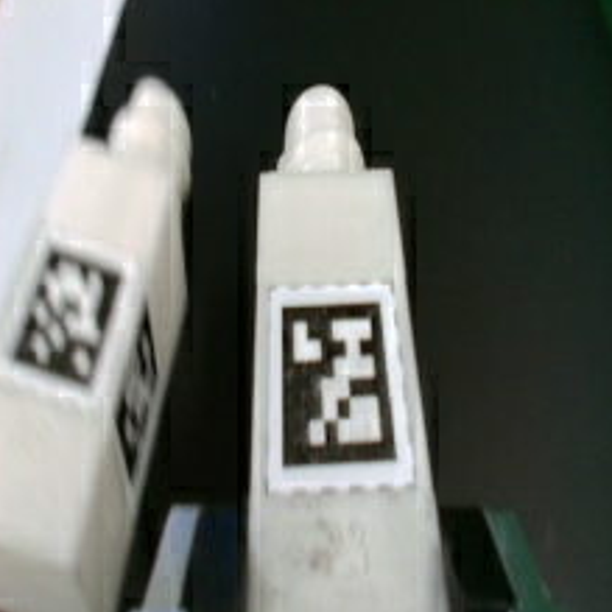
the spot at pixel x=152, y=395 depth estimate: 12 centimetres
the spot at pixel x=571, y=560 depth estimate: 13 centimetres
the spot at pixel x=378, y=152 depth estimate: 18 centimetres
